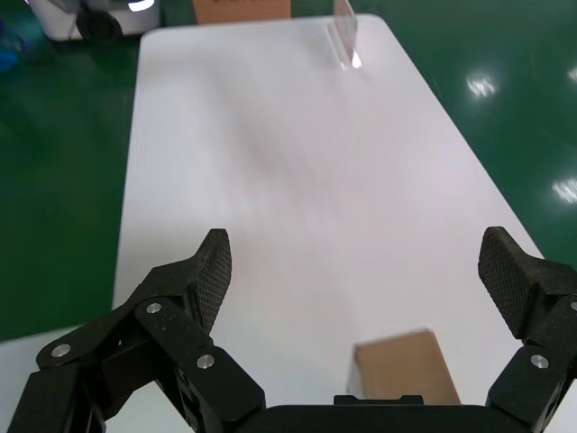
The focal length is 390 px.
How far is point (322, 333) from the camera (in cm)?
46.4
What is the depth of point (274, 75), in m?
0.77
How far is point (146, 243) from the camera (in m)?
0.54
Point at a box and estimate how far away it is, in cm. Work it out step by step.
Pixel: (398, 364)
Opposite edges: (352, 367), (446, 367)
Size in pixels = 446 - 352 = 94 px
Actual size ≈ 5.4 cm
Distance from the camera = focal length × actual size / size in pixels = 390 × 5.4 / 94 = 22.4 cm
